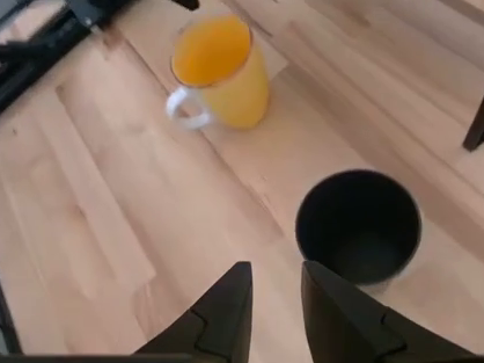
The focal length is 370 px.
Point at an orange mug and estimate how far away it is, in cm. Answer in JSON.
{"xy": [240, 99], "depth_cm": 38.5}
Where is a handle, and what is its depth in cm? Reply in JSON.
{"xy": [193, 122], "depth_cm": 45.7}
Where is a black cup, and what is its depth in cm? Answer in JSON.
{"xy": [358, 222], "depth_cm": 32.4}
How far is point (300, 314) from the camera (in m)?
0.358
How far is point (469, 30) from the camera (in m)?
0.390
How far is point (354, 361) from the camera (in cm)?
6.9
